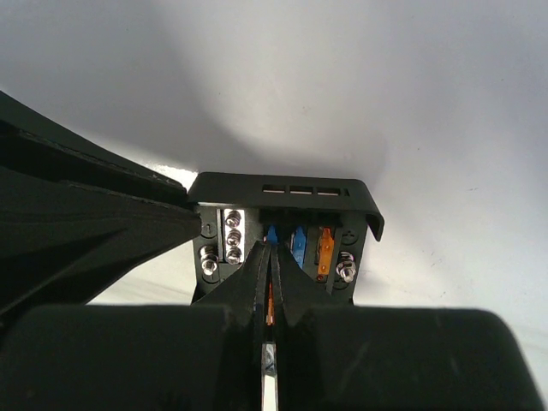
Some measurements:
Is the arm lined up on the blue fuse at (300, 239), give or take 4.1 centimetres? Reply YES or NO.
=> YES
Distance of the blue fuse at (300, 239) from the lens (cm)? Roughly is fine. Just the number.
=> 15
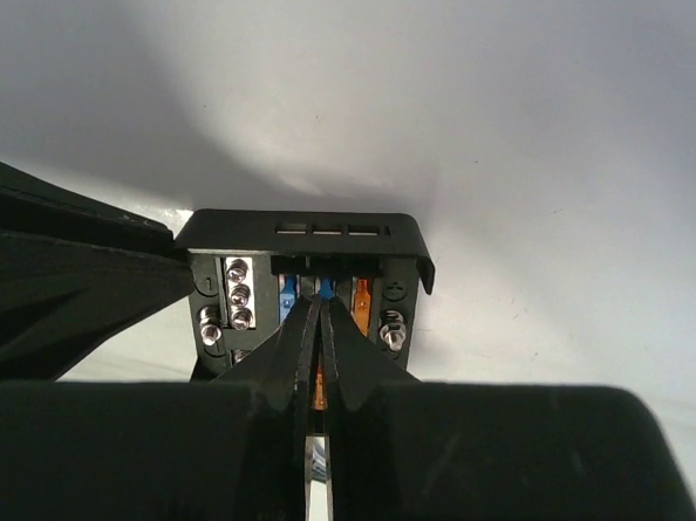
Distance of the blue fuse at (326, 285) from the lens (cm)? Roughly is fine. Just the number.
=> 15
